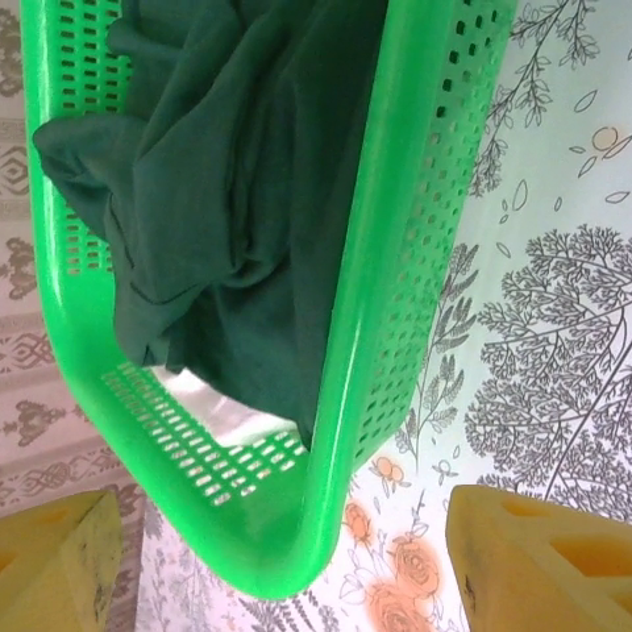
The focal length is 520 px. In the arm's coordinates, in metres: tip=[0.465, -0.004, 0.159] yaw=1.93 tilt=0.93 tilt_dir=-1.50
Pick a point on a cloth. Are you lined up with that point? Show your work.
Cloth: at (213, 187)
Spot straight below the gripper: (600, 359)
Gap right in the picture ~ -0.073 m
Gap up in the picture ~ 0.061 m
Picture right, in the arm's axes = (cos(yaw), sin(yaw)) = (cos(1.93), sin(1.93)) = (-0.352, 0.936)
Picture up, in the arm's axes = (-sin(yaw), cos(yaw)) = (-0.936, -0.352)
Move = gap right * picture right + gap up * picture up = -0.073 * (-0.352, 0.936) + 0.061 * (-0.936, -0.352) = (-0.031, -0.090) m
Target = tip + move = (0.465, -0.004) + (-0.031, -0.090) = (0.434, -0.094) m
Length of the move = sqrt((-0.031)**2 + (-0.090)**2) = 0.095 m
Lined up (within 0.02 m)? 0.095 >= 0.02, so no
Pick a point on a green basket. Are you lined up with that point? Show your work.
Green basket: at (257, 507)
Spot straight below the gripper: (600, 359)
Gap right in the picture ~ -0.099 m
Gap up in the picture ~ -0.072 m
Picture right, in the arm's axes = (cos(yaw), sin(yaw)) = (cos(1.93), sin(1.93)) = (-0.352, 0.936)
Picture up, in the arm's axes = (-sin(yaw), cos(yaw)) = (-0.936, -0.352)
Move = gap right * picture right + gap up * picture up = -0.099 * (-0.352, 0.936) + (-0.072) * (-0.936, -0.352) = (0.102, -0.067) m
Target = tip + move = (0.465, -0.004) + (0.102, -0.067) = (0.567, -0.071) m
Length of the move = sqrt(0.102**2 + (-0.067)**2) = 0.122 m
Lined up (within 0.02 m)? 0.122 >= 0.02, so no
